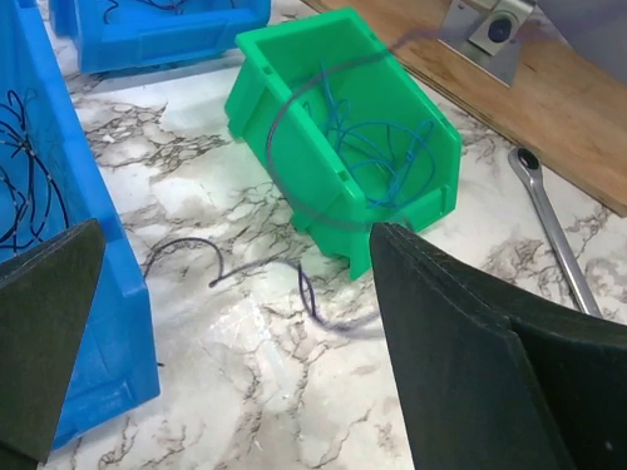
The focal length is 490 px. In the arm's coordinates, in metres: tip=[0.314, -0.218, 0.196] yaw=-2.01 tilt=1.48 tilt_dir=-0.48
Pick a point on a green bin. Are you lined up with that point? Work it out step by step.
Green bin: at (297, 69)
Where the gripper would land if it went straight down: (146, 368)
Error right in the picture ~ 0.091 m
Error up in the picture ~ 0.241 m
Picture right, in the arm's axes = (cos(yaw), sin(yaw)) = (cos(-2.01), sin(-2.01)) = (-0.425, -0.905)
Picture up, in the arm's axes = (-sin(yaw), cos(yaw)) = (0.905, -0.425)
Move = error right * picture right + error up * picture up = 0.091 * (-0.425, -0.905) + 0.241 * (0.905, -0.425) = (0.179, -0.185) m
Target = tip + move = (0.314, -0.218) + (0.179, -0.185) = (0.493, -0.403) m
Distance to move = sqrt(0.179**2 + (-0.185)**2) = 0.257 m
Lined up (within 0.02 m)? 0.257 >= 0.02, so no
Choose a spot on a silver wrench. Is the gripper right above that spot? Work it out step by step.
Silver wrench: at (526, 163)
Where the gripper would land if it went straight down: (146, 368)
Error right in the picture ~ 0.355 m
Error up in the picture ~ 0.221 m
Picture right, in the arm's axes = (cos(yaw), sin(yaw)) = (cos(-2.01), sin(-2.01)) = (-0.425, -0.905)
Picture up, in the arm's axes = (-sin(yaw), cos(yaw)) = (0.905, -0.425)
Move = error right * picture right + error up * picture up = 0.355 * (-0.425, -0.905) + 0.221 * (0.905, -0.425) = (0.049, -0.415) m
Target = tip + move = (0.314, -0.218) + (0.049, -0.415) = (0.363, -0.633) m
Distance to move = sqrt(0.049**2 + (-0.415)**2) = 0.418 m
Lined up (within 0.02 m)? 0.418 >= 0.02, so no
